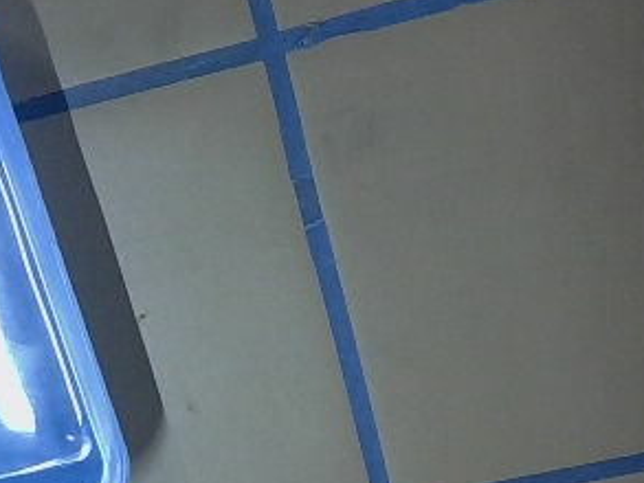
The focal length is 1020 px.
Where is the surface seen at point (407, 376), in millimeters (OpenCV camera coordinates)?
(42, 66, 498)

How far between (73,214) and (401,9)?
0.588 ft

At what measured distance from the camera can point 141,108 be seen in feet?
1.551

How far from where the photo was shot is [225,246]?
1.595ft

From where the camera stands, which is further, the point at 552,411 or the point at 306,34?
the point at 552,411

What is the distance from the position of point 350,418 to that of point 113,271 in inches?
5.40

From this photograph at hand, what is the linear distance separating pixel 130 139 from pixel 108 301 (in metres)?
0.081

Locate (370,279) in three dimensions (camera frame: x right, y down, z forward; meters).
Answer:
(0.023, 0.018, 0.487)

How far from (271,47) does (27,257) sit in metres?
0.155

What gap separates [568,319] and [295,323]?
0.130 metres

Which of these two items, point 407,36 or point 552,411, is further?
point 552,411

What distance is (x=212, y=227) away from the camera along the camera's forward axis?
484 mm

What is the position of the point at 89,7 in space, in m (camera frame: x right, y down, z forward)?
(-0.105, -0.105, 0.463)

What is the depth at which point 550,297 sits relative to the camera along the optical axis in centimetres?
48.6

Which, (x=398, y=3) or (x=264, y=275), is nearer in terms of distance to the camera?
(x=398, y=3)

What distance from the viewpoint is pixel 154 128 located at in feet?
1.557

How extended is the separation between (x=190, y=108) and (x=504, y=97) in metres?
0.143

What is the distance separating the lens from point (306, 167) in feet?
1.562

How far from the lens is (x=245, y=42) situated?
46.4 cm

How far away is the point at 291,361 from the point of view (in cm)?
49.8

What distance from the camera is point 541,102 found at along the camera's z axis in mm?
465
